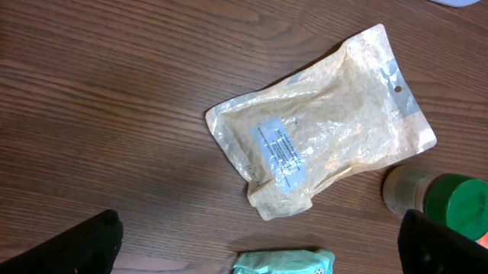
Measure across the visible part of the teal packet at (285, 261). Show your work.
True size ≈ 11.2 cm
Opposite edges: (236, 261), (332, 261)
Apparent size = 332 - 236 = 96 px
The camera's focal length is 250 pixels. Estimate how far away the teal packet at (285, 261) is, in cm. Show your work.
Distance = focal length × true size / apparent size = 250 × 11.2 / 96 = 29.2 cm
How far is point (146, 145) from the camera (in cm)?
25.4
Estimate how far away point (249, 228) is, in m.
0.284
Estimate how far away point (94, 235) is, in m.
0.079
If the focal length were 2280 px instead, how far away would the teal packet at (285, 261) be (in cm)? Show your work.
Distance = focal length × true size / apparent size = 2280 × 11.2 / 96 = 266.0 cm
